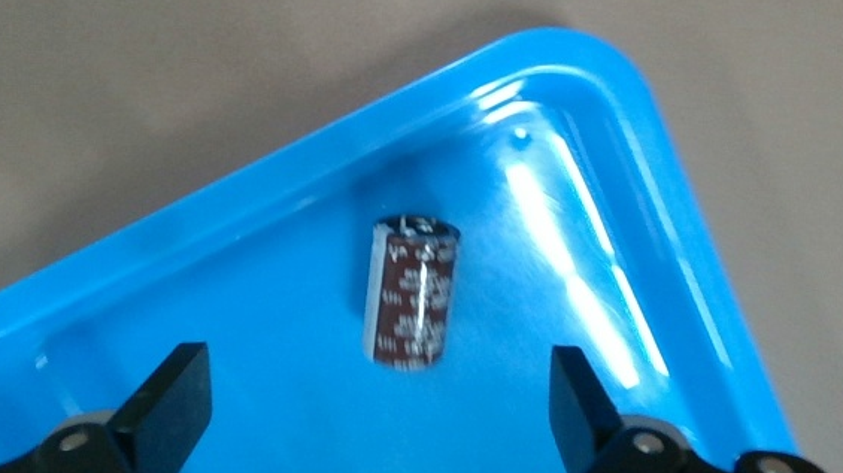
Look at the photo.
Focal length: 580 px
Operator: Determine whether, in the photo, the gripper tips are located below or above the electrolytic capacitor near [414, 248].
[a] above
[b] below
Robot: b
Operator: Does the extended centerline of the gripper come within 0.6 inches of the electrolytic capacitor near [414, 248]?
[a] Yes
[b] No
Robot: b
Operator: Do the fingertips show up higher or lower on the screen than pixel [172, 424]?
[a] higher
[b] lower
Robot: a
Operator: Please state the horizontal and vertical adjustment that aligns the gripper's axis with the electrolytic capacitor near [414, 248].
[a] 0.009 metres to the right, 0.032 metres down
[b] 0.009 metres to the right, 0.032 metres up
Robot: b
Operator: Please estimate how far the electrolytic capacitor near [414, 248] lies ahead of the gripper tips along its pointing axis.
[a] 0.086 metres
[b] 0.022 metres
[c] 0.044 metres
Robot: b
